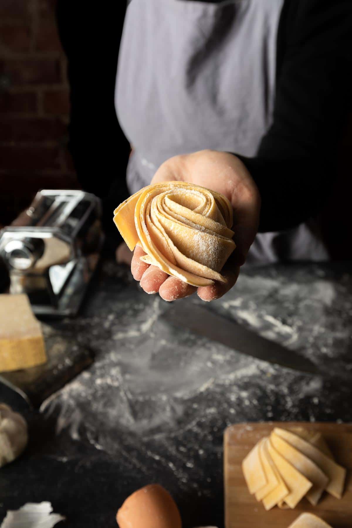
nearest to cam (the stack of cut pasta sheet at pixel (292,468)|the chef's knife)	The stack of cut pasta sheet
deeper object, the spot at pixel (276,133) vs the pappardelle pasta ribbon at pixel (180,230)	The spot at pixel (276,133)
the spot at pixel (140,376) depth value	82.8 centimetres
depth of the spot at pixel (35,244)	89.1 centimetres
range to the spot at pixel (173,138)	98.2 centimetres
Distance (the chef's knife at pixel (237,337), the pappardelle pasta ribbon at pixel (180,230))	26.2 centimetres
